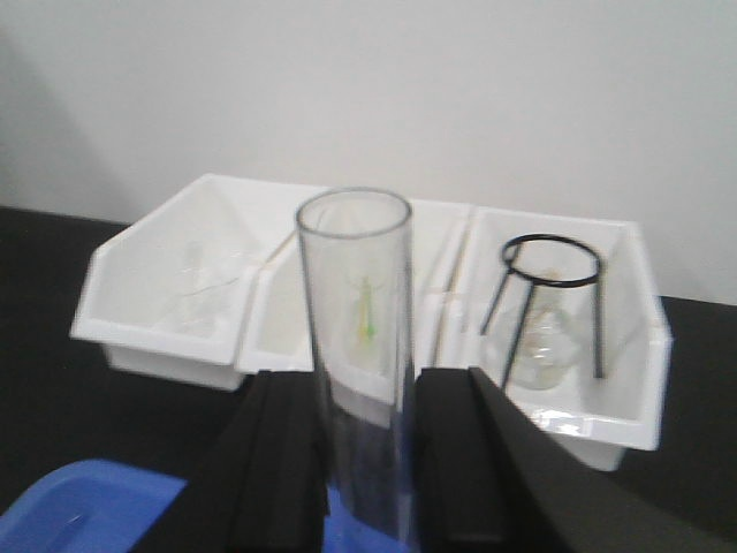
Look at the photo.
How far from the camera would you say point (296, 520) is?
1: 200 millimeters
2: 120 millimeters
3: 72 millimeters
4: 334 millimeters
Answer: 3
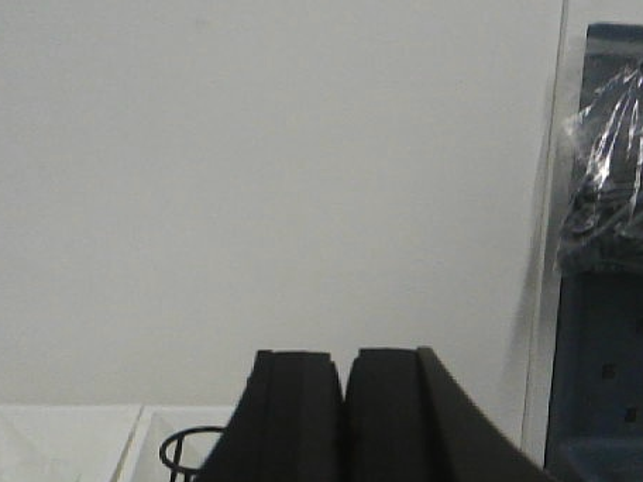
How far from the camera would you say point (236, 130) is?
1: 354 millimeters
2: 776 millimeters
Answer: 2
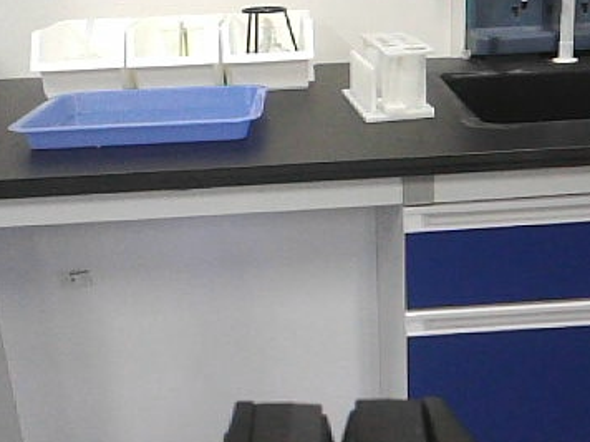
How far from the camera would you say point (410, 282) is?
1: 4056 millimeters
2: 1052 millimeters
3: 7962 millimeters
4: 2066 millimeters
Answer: 2
